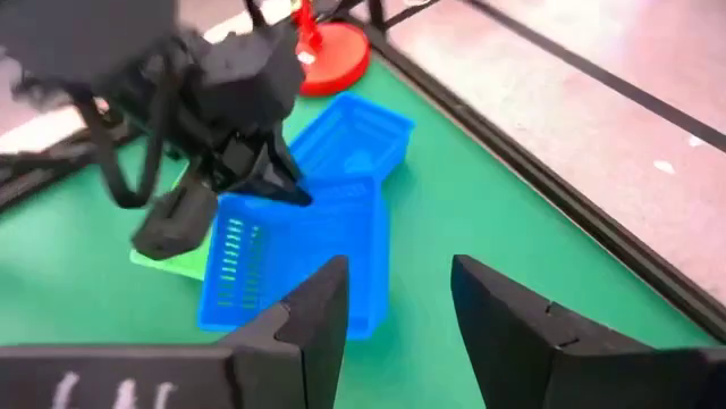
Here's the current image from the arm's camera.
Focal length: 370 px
Please report the left/right offset of the blue basket seen at column 276, row 239 from the gripper.
a) right: 0.100m
b) left: 0.100m
-> b) left: 0.100m
Advance the TCP 0.5m along its approach direction: would it remain short of the blue basket seen at column 276, row 239?
a) Yes
b) No
-> b) No
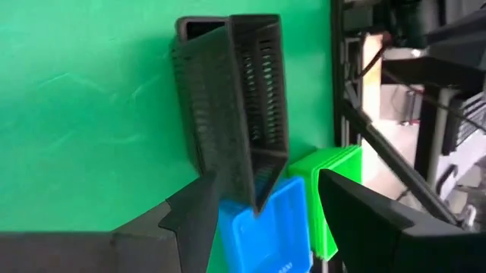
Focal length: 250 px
Please report the left/right offset of the green basket seen at column 339, row 159 from the gripper.
a) left: 0.127m
b) right: 0.127m
-> b) right: 0.127m
Advance the TCP 0.1m along its approach direction: would it remain short of the green basket seen at column 339, row 159?
a) No
b) Yes
-> b) Yes
